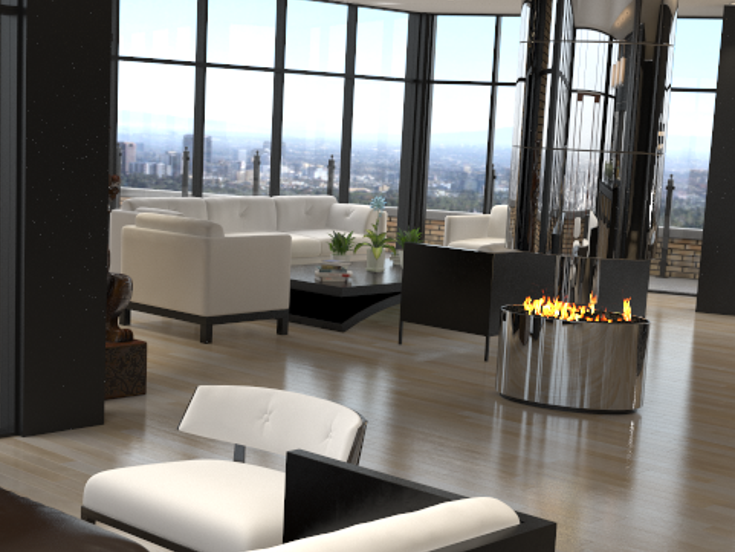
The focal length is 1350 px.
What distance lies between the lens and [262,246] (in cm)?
972

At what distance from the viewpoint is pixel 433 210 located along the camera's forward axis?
14654 millimetres

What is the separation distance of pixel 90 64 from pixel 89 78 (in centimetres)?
7

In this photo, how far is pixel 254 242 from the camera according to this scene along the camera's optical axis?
9658 millimetres

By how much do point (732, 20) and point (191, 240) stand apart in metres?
5.56

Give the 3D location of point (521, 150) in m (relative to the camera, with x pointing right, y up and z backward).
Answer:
(0.88, 0.71, -7.84)

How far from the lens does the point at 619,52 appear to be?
750 centimetres

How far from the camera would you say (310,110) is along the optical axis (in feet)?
44.0

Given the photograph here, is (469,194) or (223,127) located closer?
(223,127)

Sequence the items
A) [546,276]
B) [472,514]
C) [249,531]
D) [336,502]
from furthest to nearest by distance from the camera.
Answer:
[546,276] → [249,531] → [336,502] → [472,514]

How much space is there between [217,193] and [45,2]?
20.8 ft

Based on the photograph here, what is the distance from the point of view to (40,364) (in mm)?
6520

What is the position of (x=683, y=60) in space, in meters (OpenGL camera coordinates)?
(3.11, 2.11, -13.59)

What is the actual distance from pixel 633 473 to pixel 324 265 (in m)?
4.48

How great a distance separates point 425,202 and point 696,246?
2.88m

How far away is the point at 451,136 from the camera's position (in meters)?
14.5

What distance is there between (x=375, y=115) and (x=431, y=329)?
4083mm

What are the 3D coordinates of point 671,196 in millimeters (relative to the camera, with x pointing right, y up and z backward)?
(3044, 788, -13739)

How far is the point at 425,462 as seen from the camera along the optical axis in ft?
21.1

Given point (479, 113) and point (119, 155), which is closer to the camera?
point (119, 155)

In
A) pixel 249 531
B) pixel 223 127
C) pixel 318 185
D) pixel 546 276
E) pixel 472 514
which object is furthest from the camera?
pixel 318 185

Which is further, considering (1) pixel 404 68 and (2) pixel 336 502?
(1) pixel 404 68

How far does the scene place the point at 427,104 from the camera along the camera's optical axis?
1451cm
